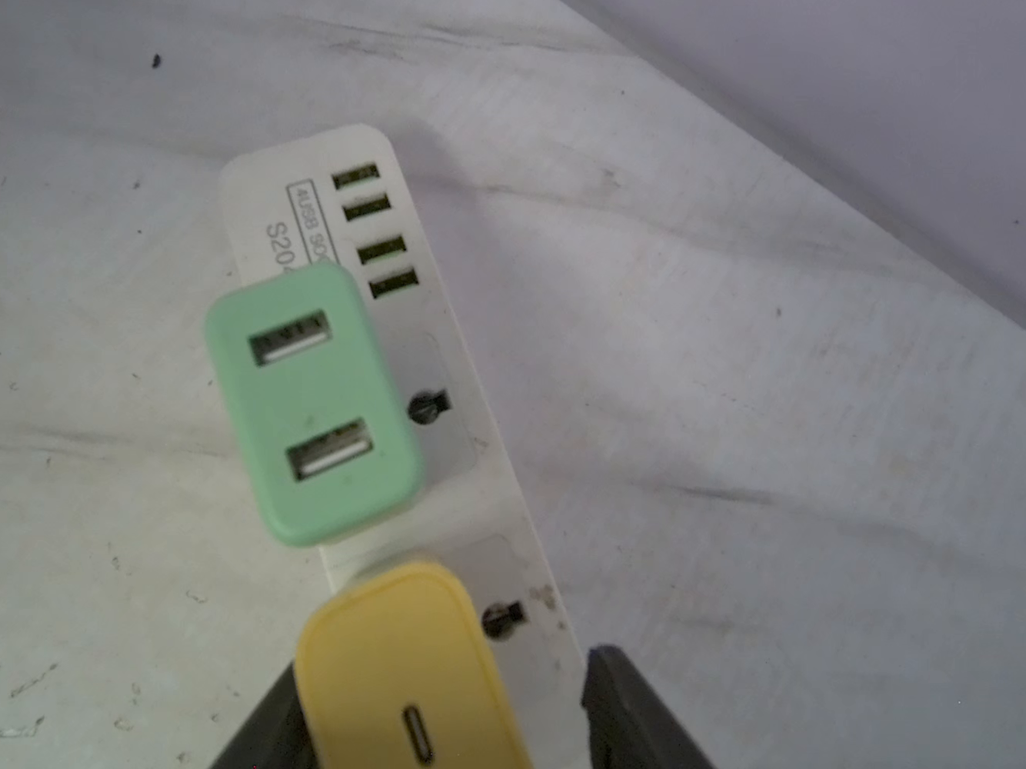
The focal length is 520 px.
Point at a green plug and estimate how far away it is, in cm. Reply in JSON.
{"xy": [311, 404], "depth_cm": 8.2}
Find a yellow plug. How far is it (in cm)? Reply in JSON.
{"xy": [418, 700], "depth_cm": 7.7}
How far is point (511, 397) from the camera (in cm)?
16.4
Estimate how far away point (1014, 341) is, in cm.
18.6
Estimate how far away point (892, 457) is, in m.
0.171
